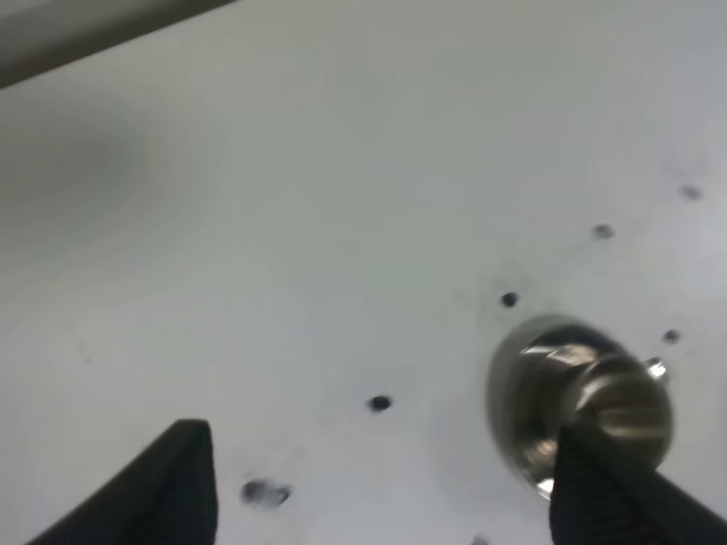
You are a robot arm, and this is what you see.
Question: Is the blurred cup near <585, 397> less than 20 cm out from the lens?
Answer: No

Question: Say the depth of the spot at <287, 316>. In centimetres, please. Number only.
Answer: 31.9

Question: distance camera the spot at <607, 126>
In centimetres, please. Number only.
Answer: 41.6

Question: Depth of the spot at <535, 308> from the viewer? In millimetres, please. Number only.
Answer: 370

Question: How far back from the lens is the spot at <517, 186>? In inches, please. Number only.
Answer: 15.1

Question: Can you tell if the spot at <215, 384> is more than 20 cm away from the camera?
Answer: Yes

